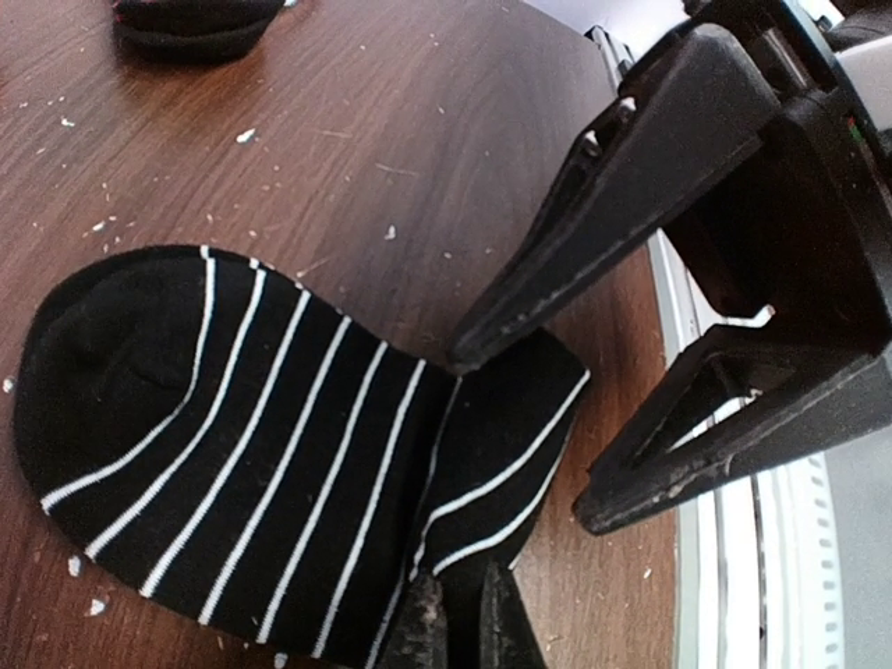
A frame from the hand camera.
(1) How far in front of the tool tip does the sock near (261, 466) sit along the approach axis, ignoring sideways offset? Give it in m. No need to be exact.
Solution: 0.01 meters.
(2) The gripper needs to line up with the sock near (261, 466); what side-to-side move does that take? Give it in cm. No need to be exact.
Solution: 4 centimeters left.
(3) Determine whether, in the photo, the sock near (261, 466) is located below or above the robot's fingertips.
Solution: Above.
